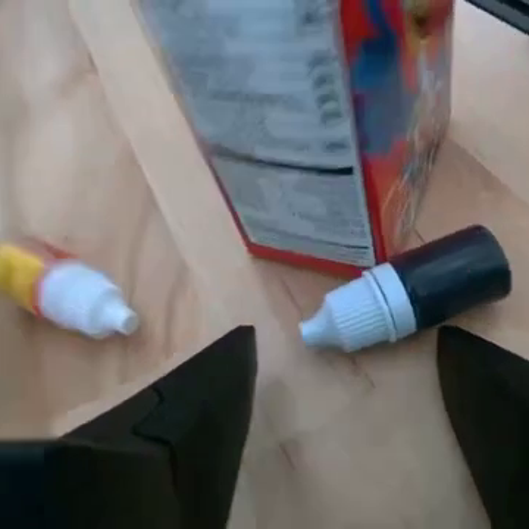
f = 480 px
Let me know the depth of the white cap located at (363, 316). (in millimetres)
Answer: It's 99 mm away.
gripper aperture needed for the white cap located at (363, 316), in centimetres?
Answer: Roughly 1.4 cm.
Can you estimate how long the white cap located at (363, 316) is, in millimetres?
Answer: Estimated 24 mm.
